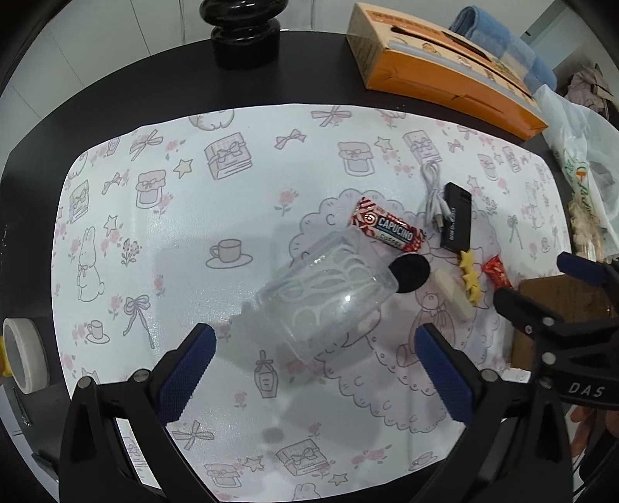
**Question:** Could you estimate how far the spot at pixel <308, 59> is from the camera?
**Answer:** 20.9 cm.

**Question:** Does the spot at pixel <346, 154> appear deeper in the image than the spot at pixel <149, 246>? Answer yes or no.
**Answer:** Yes.

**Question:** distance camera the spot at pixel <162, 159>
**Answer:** 16.9 cm.

